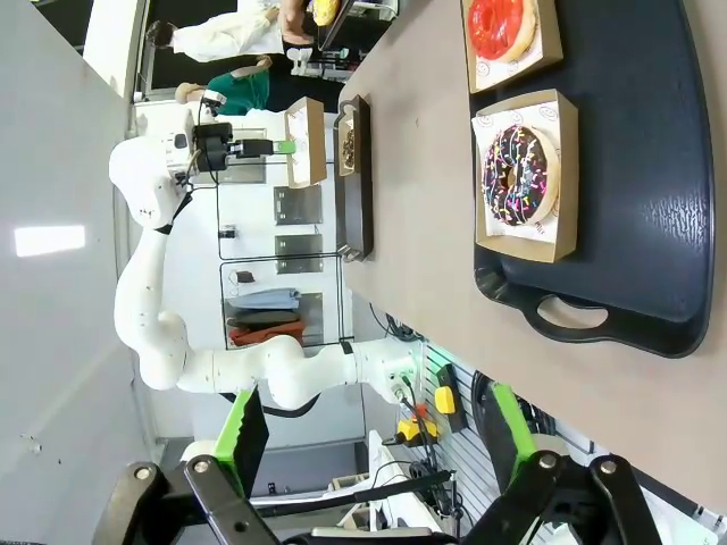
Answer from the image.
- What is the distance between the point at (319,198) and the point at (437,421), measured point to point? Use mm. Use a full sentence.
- The actual distance between the point at (319,198) and the point at (437,421) is close to 3880 mm.
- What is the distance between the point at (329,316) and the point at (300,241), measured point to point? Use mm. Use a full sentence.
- The actual distance between the point at (329,316) and the point at (300,241) is close to 905 mm.
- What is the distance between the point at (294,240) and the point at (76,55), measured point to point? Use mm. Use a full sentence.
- The actual distance between the point at (294,240) and the point at (76,55) is close to 2971 mm.
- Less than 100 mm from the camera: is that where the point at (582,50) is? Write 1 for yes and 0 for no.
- 0
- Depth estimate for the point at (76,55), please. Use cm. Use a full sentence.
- The range from the camera to the point at (76,55) is 236.5 cm.
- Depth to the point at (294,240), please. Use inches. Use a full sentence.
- Measured from the camera, the point at (294,240) is 177.1 in away.
